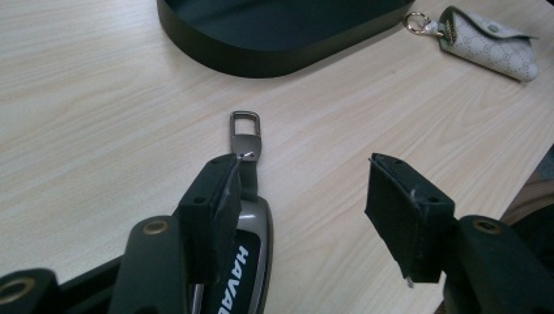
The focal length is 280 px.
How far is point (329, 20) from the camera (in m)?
0.28
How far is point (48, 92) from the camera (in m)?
0.18
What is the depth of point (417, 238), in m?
0.07
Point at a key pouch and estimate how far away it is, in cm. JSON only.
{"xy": [481, 41], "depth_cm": 29.6}
